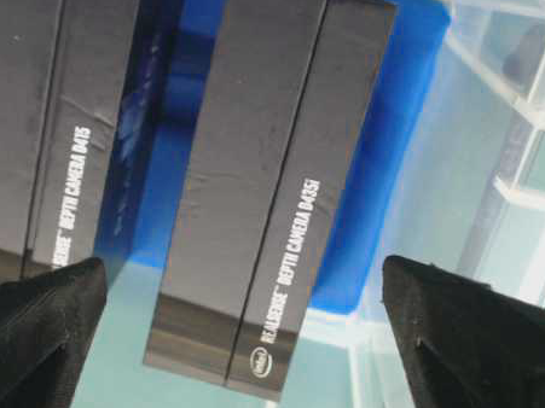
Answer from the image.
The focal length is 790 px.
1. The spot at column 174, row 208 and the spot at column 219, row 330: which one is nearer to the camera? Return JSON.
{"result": "spot at column 219, row 330"}
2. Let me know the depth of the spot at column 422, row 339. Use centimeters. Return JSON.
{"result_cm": 14}
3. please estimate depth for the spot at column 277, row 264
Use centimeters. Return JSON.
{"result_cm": 26}
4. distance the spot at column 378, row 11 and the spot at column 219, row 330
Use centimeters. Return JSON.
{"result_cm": 12}
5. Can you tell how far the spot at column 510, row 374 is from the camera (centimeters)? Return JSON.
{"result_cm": 10}
